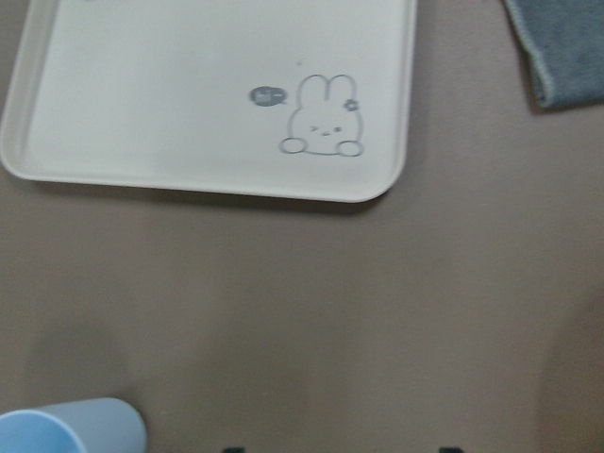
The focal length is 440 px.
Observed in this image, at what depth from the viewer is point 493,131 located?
309mm

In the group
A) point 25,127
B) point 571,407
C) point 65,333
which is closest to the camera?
point 571,407

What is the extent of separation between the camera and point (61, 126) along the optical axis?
0.34m

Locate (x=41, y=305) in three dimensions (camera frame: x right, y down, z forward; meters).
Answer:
(-0.192, 0.059, 0.320)

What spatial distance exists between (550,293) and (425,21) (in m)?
0.22

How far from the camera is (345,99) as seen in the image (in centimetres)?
32.4

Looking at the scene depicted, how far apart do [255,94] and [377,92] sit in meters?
0.09

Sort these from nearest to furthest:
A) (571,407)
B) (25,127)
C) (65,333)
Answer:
(571,407) < (65,333) < (25,127)

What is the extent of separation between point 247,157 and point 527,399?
249mm

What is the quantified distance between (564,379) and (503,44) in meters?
0.24

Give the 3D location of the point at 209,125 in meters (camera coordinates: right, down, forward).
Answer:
(-0.071, -0.076, 0.331)

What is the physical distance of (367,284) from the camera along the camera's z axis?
29.9 centimetres

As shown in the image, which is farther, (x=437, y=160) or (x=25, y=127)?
(x=25, y=127)

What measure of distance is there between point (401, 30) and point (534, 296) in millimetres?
213

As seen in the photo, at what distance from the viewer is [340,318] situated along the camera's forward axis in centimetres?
29.7

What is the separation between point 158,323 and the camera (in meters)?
0.31

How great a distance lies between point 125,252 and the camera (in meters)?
0.32

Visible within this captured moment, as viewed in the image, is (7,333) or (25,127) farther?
(25,127)

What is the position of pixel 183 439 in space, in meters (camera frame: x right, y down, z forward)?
(-0.080, 0.144, 0.293)

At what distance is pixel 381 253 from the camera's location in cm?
30.2

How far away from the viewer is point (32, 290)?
323 millimetres

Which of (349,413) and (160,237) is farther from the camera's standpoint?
(160,237)

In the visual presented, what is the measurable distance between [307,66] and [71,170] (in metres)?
0.20
